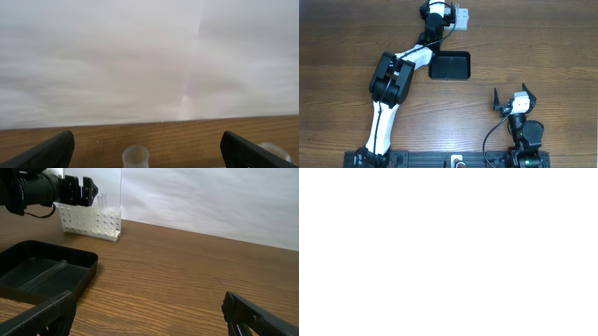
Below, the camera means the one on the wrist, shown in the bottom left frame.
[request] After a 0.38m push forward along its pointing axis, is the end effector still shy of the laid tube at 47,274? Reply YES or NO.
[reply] NO
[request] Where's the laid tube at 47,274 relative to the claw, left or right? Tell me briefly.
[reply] Left.
